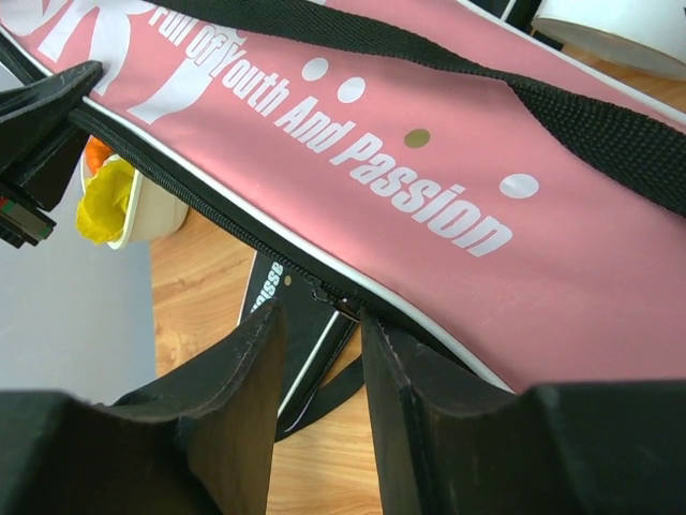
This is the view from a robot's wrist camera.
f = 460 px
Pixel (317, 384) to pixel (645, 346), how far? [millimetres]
About 272 mm, straight-line.
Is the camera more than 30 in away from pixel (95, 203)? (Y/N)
N
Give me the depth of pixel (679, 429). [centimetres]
Depth: 3.2 cm.
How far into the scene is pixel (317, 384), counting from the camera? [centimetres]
Estimated at 36.4 cm.
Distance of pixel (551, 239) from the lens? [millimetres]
Its depth is about 137 mm.
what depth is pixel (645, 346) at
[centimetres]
It's 12.2 cm away.
